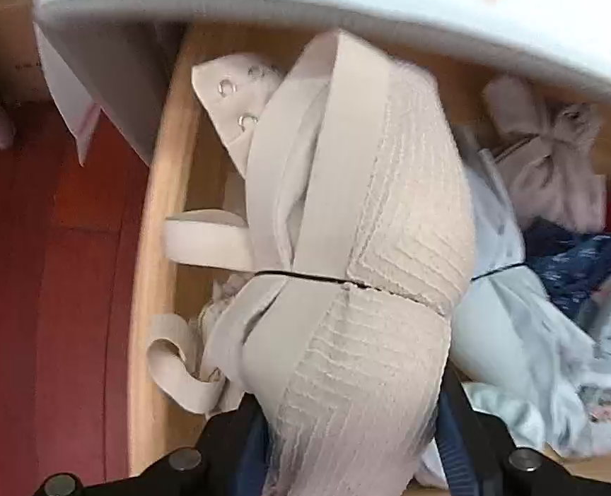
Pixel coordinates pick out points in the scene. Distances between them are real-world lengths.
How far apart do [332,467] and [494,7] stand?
0.15 meters

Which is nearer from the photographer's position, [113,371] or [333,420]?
[333,420]

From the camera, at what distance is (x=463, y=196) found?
0.347 feet

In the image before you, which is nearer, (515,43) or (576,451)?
(515,43)

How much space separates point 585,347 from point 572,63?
13.7 centimetres

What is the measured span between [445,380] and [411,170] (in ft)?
0.18

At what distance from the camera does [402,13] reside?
0.12m

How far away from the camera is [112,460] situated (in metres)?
0.51

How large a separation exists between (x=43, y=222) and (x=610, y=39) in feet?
2.13

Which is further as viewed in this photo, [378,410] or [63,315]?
[63,315]

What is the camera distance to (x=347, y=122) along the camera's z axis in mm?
99

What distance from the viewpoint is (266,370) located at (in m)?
0.10

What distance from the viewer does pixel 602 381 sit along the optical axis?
17.8 cm

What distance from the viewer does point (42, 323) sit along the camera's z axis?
0.52 m

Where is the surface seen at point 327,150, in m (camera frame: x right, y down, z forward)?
(0.005, -0.022, 0.099)

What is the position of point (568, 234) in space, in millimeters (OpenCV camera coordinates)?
(142, -8, 205)

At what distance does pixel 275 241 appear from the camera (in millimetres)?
106
